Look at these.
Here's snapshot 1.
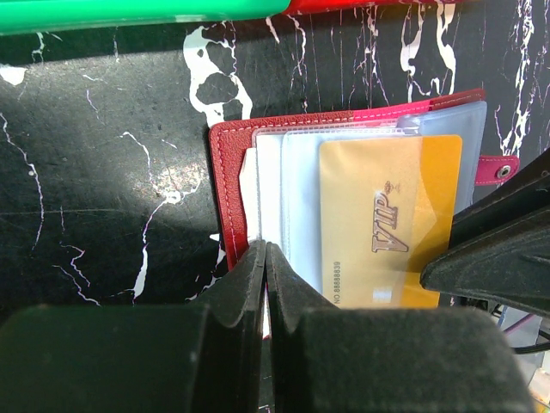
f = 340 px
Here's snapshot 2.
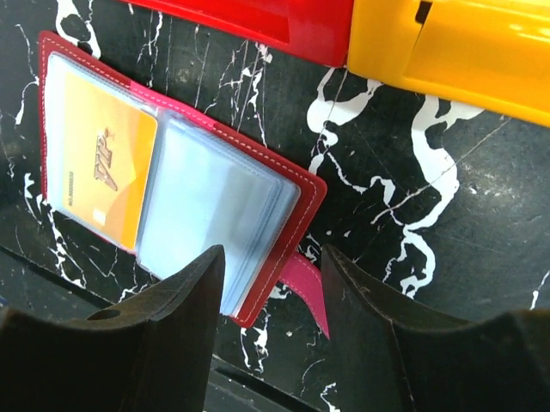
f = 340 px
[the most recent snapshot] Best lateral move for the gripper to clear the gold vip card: right.
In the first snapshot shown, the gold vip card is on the right.
